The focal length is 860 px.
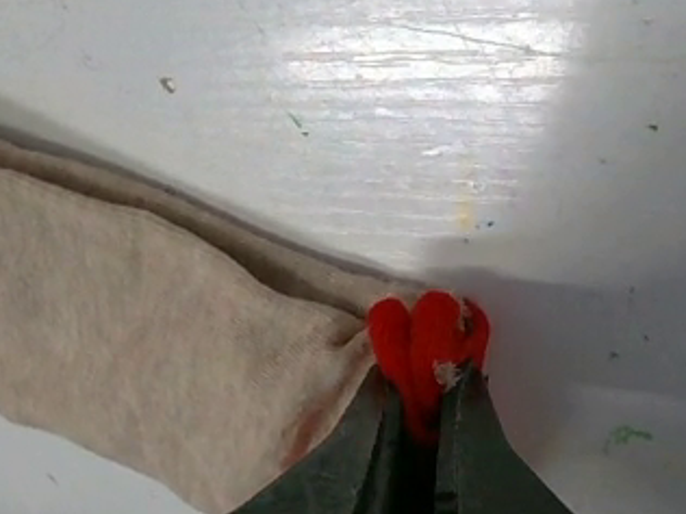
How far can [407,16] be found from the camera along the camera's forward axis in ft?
0.414

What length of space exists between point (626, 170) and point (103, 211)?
9.9 centimetres

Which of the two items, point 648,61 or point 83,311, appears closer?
point 648,61

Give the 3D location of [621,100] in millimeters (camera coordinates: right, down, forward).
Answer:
(39, -22, 117)

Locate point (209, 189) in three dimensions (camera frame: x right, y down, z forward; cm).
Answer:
(-2.4, -1.2, 16.2)

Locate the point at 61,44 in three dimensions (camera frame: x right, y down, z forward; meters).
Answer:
(-0.049, -0.038, 0.160)

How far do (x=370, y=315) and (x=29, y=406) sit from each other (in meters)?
0.106

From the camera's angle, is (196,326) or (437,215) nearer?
(437,215)

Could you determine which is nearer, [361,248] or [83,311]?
[361,248]

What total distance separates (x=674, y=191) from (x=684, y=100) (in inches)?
0.56

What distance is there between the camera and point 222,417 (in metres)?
0.183

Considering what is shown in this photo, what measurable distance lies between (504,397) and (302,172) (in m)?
0.055

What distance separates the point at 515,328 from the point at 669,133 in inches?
1.81

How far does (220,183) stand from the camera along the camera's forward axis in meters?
0.161

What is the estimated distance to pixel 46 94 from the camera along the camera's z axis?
0.168 meters

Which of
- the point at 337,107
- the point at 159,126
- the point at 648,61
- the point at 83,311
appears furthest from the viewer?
the point at 83,311

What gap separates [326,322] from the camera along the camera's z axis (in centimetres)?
15.8

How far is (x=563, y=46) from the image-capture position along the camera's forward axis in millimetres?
117

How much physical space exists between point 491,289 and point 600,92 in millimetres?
41

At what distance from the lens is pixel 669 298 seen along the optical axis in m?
0.130

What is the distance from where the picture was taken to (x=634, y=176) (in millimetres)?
122

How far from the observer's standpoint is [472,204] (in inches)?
5.43

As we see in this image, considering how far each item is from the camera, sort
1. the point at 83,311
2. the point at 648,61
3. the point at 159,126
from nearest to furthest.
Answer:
the point at 648,61
the point at 159,126
the point at 83,311
